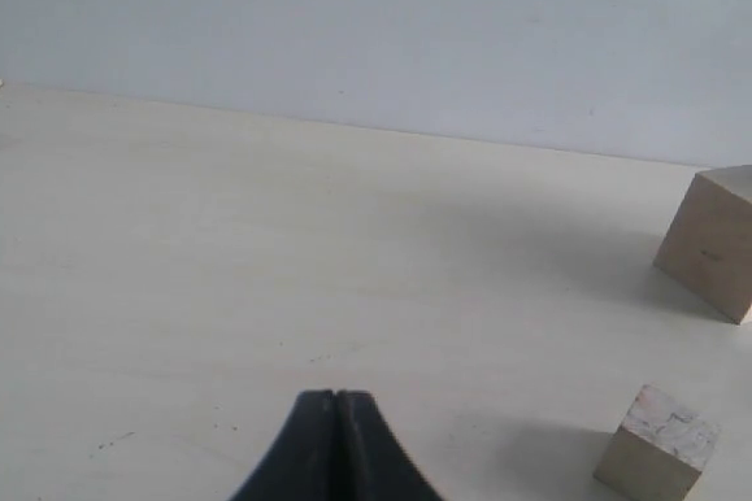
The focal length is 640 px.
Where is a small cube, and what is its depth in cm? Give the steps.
Location: (661, 447)
Endpoints: (630, 498), (685, 408)
Apparent size = √((685 - 630)² + (498 - 408)²) = 105 px
Physical size ≈ 5.2 cm
Distance from the camera = focal length × physical size / apparent size = 640 × 5.2 / 105 = 31.7 cm
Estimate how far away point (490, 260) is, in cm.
48.2
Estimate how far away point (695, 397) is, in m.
0.383
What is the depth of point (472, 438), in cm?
34.1
